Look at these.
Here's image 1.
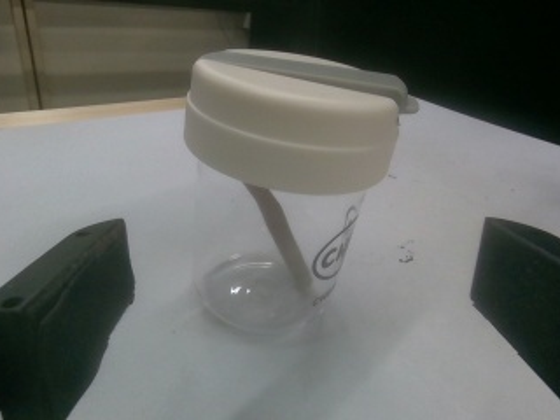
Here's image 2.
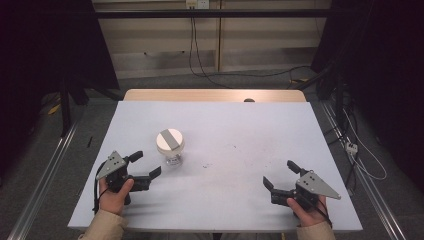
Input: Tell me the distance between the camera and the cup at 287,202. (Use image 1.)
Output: 13.4 cm
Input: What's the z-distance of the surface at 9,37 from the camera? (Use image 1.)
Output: 116.3 cm
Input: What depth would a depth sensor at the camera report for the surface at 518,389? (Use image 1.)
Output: 18.1 cm
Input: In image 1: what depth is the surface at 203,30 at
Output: 166.0 cm
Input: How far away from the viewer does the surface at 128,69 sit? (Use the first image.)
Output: 148.4 cm
